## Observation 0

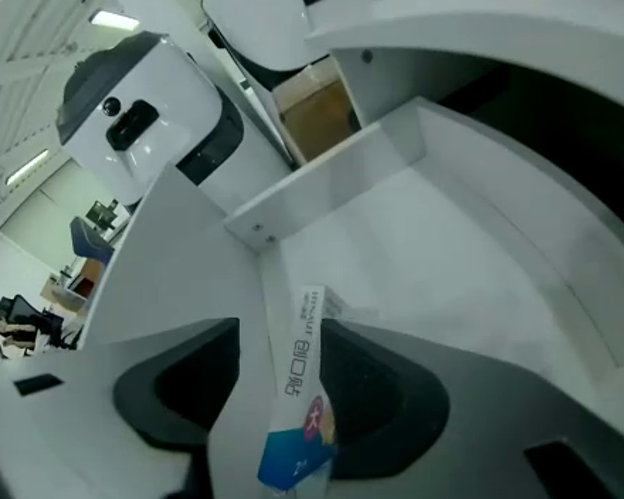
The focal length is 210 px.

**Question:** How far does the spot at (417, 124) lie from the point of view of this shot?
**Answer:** Measured from the camera, the spot at (417, 124) is 8.7 inches away.

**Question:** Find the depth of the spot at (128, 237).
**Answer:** The spot at (128, 237) has a depth from the camera of 4.7 inches.

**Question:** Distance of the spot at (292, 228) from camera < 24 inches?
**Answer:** yes

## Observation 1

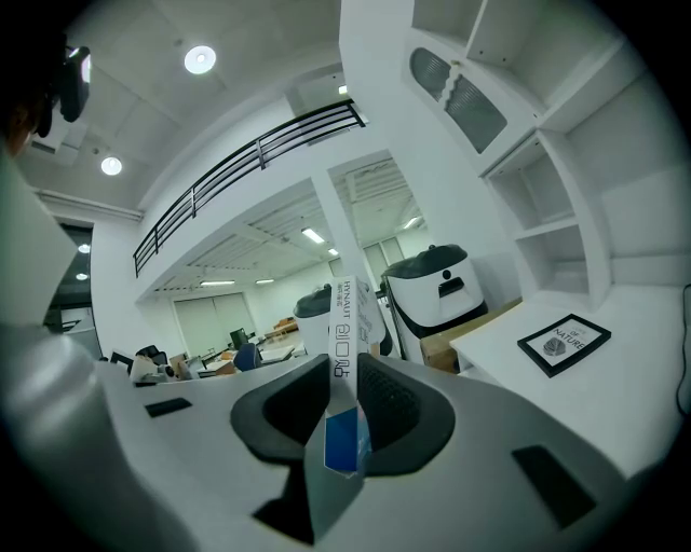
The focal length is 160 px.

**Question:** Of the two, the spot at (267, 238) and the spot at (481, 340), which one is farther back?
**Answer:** Ranking the spot at (267, 238) and the spot at (481, 340) by depth, the farther comes out as the spot at (267, 238).

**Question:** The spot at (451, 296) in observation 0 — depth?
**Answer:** The depth at the spot at (451, 296) in observation 0 is 6.8 inches.

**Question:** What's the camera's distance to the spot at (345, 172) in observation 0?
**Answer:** The z-distance from the camera to the spot at (345, 172) in observation 0 is 9.8 inches.

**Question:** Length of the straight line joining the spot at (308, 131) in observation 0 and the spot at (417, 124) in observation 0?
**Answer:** The 3D distance between the spot at (308, 131) in observation 0 and the spot at (417, 124) in observation 0 comes to 6.8 inches.

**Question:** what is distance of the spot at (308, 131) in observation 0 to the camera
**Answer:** The depth at the spot at (308, 131) in observation 0 is 12.5 inches.

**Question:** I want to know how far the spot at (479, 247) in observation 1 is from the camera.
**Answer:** The photo places the spot at (479, 247) in observation 1 at a depth of 35.2 inches.

